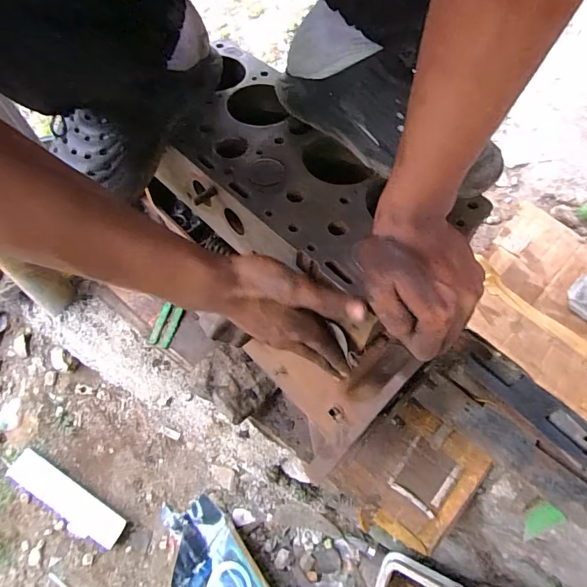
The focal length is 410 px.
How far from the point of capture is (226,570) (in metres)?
1.018

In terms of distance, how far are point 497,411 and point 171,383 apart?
64.6cm

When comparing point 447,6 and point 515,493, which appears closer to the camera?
point 447,6

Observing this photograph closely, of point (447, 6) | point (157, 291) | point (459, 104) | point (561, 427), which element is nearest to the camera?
point (447, 6)

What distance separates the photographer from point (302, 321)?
36.7 centimetres

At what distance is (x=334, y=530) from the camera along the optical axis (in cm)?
108.8

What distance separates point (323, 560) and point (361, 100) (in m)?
1.090

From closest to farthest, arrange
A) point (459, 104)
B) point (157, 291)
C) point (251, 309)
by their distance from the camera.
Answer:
1. point (459, 104)
2. point (157, 291)
3. point (251, 309)

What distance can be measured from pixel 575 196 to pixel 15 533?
1.648 meters

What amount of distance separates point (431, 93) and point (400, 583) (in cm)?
101.4

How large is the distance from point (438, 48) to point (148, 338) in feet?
2.703

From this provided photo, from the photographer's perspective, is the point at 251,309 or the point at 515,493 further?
the point at 515,493

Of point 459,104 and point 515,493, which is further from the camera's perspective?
point 515,493

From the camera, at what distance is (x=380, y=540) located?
0.972 m

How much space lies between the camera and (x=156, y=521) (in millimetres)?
1082

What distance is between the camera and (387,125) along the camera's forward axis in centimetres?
38.1

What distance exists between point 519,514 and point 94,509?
101.0 cm

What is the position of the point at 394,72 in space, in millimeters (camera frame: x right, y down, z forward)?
(91, -198, 364)

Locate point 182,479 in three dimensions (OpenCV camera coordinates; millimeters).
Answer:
(-306, 510, 1129)

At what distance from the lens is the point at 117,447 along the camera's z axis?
1.159m

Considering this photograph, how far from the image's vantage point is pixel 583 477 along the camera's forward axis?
70.0 centimetres

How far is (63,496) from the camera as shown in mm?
1098

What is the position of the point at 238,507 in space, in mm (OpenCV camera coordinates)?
(-149, 570, 1102)
